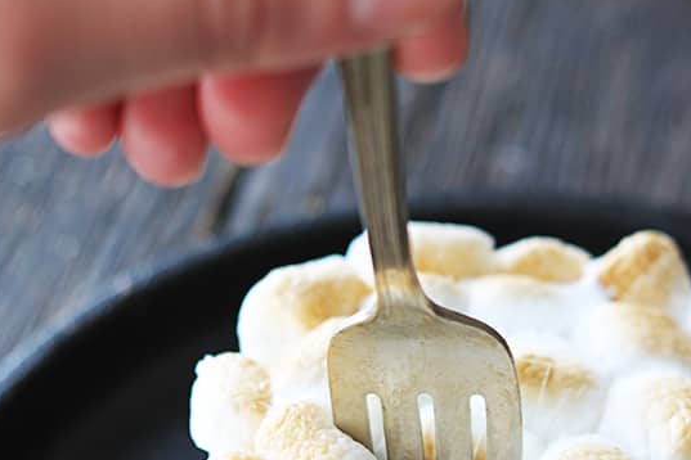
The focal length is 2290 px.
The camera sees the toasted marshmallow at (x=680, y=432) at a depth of 30cm.
